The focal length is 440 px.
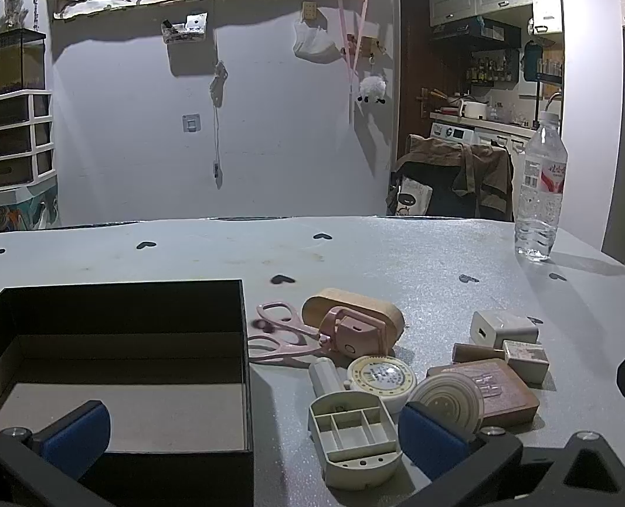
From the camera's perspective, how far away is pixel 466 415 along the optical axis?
0.252m

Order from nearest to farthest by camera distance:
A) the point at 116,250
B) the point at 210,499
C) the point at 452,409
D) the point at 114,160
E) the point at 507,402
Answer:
1. the point at 210,499
2. the point at 452,409
3. the point at 507,402
4. the point at 116,250
5. the point at 114,160

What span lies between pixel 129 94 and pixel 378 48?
0.808m

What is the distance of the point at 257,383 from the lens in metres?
0.316

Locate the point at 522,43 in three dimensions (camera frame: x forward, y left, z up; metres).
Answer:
(2.697, -1.571, 1.565)

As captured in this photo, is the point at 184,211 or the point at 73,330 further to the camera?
the point at 184,211

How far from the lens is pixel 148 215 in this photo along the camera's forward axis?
137.4cm

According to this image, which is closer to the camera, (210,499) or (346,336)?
(210,499)

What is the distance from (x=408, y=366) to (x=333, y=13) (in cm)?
127.0

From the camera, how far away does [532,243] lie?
0.620m

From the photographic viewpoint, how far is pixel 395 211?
4.891 ft

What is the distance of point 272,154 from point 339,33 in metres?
0.462

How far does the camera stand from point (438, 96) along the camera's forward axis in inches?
127.21

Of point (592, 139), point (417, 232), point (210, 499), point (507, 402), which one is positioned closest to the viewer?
point (210, 499)

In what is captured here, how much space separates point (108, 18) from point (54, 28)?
19.0cm

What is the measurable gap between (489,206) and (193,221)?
111.8 cm

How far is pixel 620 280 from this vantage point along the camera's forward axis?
570 millimetres

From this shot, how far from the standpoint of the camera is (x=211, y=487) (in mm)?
176

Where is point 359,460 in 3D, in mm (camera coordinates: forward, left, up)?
(226, -29, -114)

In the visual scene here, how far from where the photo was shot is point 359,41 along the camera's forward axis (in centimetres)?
129.2

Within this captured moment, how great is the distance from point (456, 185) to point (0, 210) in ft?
4.632

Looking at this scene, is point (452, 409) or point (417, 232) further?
point (417, 232)

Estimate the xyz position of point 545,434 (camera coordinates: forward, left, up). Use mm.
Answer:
(269, -175, -124)
